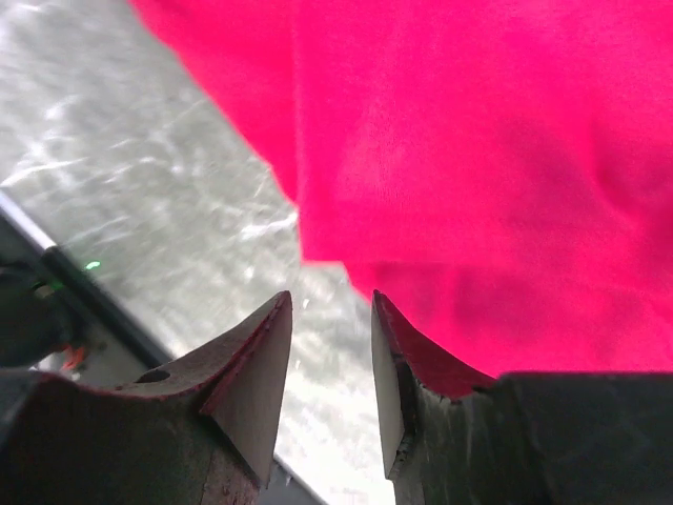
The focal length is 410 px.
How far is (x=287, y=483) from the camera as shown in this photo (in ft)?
0.963

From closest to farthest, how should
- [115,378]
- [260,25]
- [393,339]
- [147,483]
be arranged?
[147,483]
[393,339]
[260,25]
[115,378]

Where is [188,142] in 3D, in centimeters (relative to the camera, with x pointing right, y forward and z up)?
(-7.6, 19.9, 5.2)

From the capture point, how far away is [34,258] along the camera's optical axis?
27.1 centimetres

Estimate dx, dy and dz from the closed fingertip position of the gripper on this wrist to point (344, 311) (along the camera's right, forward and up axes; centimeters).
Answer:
(0.5, 6.2, -1.3)

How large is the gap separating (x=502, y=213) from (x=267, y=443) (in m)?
0.118

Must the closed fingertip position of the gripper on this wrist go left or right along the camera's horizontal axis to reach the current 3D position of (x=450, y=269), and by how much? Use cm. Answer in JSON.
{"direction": "right", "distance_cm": 5.1}

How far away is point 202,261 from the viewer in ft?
0.754

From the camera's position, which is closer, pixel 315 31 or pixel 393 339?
pixel 393 339

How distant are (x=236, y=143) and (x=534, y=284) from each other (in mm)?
144

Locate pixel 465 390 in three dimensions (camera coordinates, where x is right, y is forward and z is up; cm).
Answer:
(2.0, 6.7, -2.3)

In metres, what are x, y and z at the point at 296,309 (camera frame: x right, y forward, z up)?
(-0.026, 0.222, -0.032)

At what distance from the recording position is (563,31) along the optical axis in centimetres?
13.2

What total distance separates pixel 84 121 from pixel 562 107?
0.225 m

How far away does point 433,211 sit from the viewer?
170 millimetres

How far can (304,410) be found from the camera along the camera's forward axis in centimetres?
25.6

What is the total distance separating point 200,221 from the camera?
21.8 cm

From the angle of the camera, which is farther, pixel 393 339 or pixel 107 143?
pixel 107 143

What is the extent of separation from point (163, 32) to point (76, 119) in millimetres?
79

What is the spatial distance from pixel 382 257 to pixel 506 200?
56 millimetres

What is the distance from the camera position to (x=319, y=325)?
0.726 feet

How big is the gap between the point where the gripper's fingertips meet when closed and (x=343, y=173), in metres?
0.057

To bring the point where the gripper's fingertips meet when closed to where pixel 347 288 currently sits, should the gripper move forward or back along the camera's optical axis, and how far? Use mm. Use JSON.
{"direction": "forward", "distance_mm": 55}

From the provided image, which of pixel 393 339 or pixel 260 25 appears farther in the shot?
pixel 260 25

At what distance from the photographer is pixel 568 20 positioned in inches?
5.12

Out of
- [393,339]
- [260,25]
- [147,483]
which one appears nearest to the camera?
[147,483]

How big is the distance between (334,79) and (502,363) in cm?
14.3
